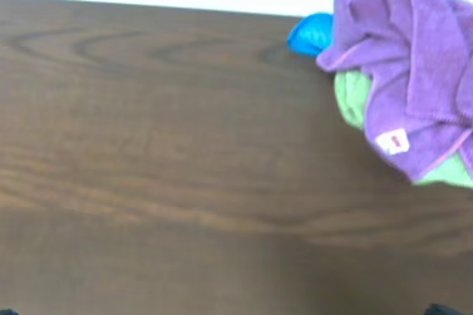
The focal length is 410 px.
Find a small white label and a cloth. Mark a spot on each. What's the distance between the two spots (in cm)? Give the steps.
Small white label: pixel (394, 142), depth ~ 38.7 cm
Cloth: pixel (466, 64), depth ~ 36.3 cm
Difference across the image ~ 8.7 cm
Depth difference = 38.7 - 36.3 = 2.4 cm
Total distance = sqrt(difference across the image**2 + depth difference**2) = sqrt(8.7**2 + 2.4**2) = 9.0 cm
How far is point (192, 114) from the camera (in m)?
0.46
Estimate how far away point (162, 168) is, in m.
0.42
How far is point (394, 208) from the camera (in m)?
0.39
